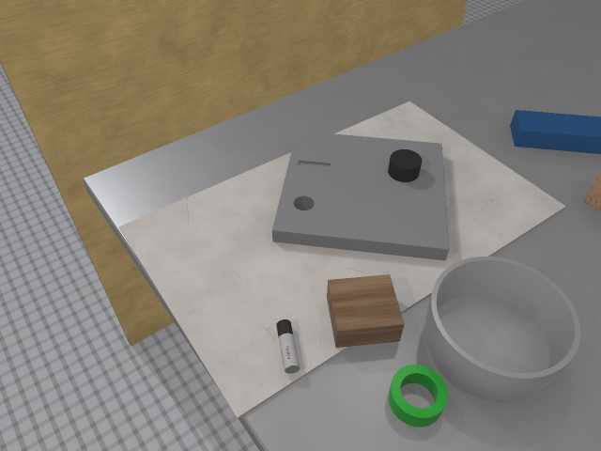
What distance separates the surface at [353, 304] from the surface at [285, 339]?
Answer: 71 millimeters
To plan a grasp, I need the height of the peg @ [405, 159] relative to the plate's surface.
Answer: 20 millimeters
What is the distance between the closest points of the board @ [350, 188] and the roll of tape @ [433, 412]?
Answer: 139 millimeters
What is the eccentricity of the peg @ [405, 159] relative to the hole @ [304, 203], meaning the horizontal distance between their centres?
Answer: 134 millimeters
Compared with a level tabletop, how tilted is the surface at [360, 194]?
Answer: 0 degrees
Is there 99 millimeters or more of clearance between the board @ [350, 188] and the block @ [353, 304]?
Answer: No
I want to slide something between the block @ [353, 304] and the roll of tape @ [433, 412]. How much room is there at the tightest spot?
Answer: 33 millimeters
